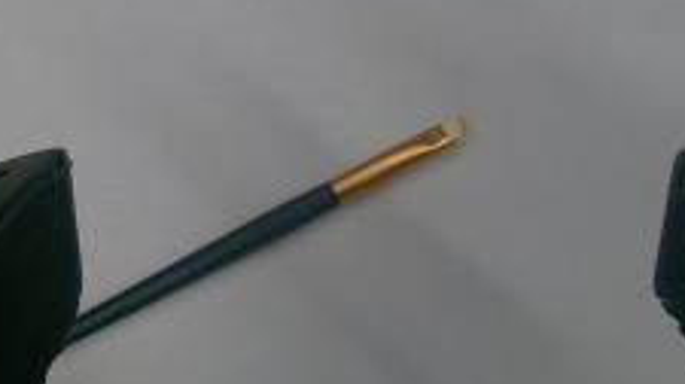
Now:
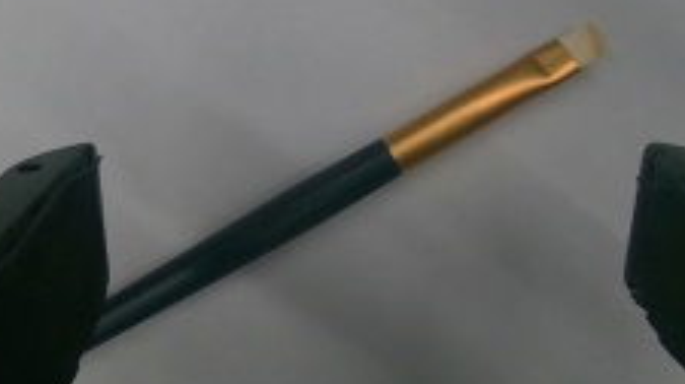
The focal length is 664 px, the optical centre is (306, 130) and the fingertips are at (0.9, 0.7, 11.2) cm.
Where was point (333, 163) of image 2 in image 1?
[292, 197]
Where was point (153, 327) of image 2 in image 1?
[133, 324]
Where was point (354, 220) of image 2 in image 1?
[308, 238]
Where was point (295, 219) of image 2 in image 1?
[266, 232]
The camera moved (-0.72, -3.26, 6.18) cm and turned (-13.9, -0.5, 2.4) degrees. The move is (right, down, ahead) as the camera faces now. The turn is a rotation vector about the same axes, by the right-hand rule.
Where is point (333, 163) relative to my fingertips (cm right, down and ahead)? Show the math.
Match in image 1: (292, 197)
Lens distortion: small
Corrected for the turn = (292, 197) rotated by (13.9, 0.5, -2.4) degrees = (297, 36)
Disparity in y = 36 − 163 = -127 px
Pixels from centre = 36 − 130 = -94 px
Depth = (focal length × move down − pixels from centre × move ahead) / disparity = (664 × (-3.26) − (-94) × 6.18) / (-127) = (-2164.64 − (-580.92)) / (-127) = -1583.72 / (-127) = 12.5 cm
Right of the camera = (x − centre x) × depth / focal length = (333 − 306) × 12.5 / 664 = 0.5 cm
Down from the camera = (y − centre y) × depth / focal length = (163 − 130) × 12.5 / 664 = 0.6 cm
From the fingertips = (right, down, depth) − fingertips = (0.5, 0.6, 12.5) − (0.9, 0.7, 11.2) = (-0.4, -0.1, 1.3) cm
Between the fingers? maybe
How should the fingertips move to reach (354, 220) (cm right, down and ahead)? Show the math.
Match in image 1: (308, 238)
Lens distortion: small
Corrected for the turn = (308, 238) rotated by (13.9, 0.5, -2.4) degrees = (315, 76)
Disparity in y = 76 − 220 = -144 px
Pixels from centre = 76 − 130 = -54 px
Depth = (focal length × move down − pixels from centre × move ahead) / disparity = (664 × (-3.26) − (-54) × 6.18) / (-144) = (-2164.64 − (-333.72)) / (-144) = -1830.92 / (-144) = 12.7 cm
Right of the camera = (x − centre x) × depth / focal length = (354 − 306) × 12.7 / 664 = 0.9 cm
Down from the camera = (y − centre y) × depth / focal length = (220 − 130) × 12.7 / 664 = 1.7 cm
From the fingertips = (right, down, depth) − fingertips = (0.9, 1.7, 12.7) − (0.9, 0.7, 11.2) = (0.0, 1.0, 1.5) cm
Between the fingers? maybe
